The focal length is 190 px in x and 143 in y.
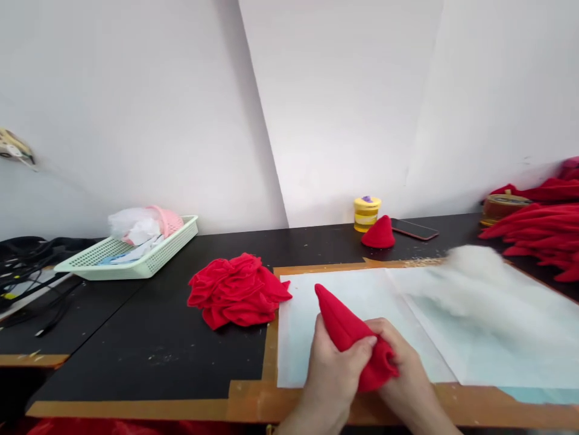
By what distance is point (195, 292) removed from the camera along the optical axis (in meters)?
0.376

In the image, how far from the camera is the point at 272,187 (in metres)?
0.654

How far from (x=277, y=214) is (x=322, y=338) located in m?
0.524

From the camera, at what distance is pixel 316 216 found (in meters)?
0.712

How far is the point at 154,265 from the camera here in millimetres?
556

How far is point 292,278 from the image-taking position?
0.487 m

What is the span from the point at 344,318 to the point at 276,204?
512 mm

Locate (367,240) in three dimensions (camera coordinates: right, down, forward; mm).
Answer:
(237, 92, 588)

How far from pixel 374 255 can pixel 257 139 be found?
574 mm

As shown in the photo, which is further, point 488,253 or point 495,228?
point 495,228

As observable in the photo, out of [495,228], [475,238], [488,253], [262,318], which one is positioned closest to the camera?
[262,318]

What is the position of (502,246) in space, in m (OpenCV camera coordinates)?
(0.623, 0.110, 0.582)

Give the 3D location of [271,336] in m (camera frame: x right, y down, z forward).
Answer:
(-0.034, 0.293, 0.354)

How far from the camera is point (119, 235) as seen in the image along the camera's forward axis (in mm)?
680

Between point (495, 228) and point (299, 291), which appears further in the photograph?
point (495, 228)

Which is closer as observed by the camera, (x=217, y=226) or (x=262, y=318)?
(x=262, y=318)

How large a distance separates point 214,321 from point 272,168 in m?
0.553

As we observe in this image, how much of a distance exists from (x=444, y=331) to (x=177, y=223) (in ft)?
2.569

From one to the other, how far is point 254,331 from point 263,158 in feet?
1.942

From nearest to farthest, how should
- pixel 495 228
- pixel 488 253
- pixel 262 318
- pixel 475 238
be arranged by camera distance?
1. pixel 262 318
2. pixel 488 253
3. pixel 495 228
4. pixel 475 238

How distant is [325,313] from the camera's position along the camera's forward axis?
273 millimetres

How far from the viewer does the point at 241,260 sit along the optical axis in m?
0.411

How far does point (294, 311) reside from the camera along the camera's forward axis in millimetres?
400
